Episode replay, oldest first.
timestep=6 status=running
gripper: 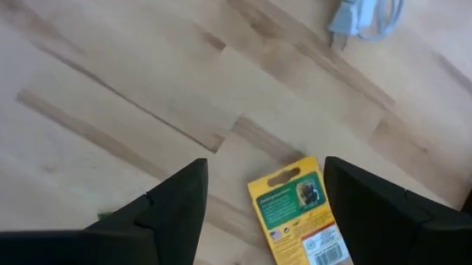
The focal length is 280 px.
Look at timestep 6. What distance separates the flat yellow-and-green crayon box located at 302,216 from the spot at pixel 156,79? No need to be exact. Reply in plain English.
Roughly 18 cm in a straight line.
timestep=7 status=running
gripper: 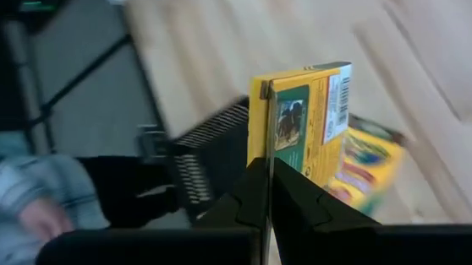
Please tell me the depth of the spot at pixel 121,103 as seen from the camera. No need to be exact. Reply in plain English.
About 161 cm from the camera.
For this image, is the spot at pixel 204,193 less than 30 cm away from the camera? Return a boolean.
false
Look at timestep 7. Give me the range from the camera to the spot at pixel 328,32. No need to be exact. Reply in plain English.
The camera is 35 cm from the spot at pixel 328,32.
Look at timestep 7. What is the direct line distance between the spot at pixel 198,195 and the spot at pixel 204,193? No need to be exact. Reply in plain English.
~1 cm
